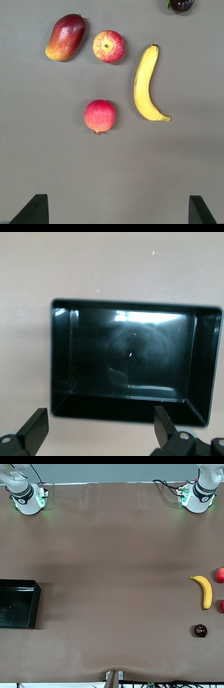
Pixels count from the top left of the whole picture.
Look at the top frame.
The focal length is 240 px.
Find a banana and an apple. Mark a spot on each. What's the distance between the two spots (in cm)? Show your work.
Banana: pixel (146, 84), depth: about 57.3 cm
Apple: pixel (108, 46), depth: about 53.3 cm
Difference across the image: about 11.8 cm
Depth difference = 57.3 - 53.3 = 4.0 cm
Distance = sqrt(difference across the image^2 + depth difference^2) = sqrt(11.8^2 + 4.0^2) = 12.5 cm
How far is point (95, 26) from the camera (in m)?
0.586
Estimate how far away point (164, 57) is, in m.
0.595
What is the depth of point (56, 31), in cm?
54.0
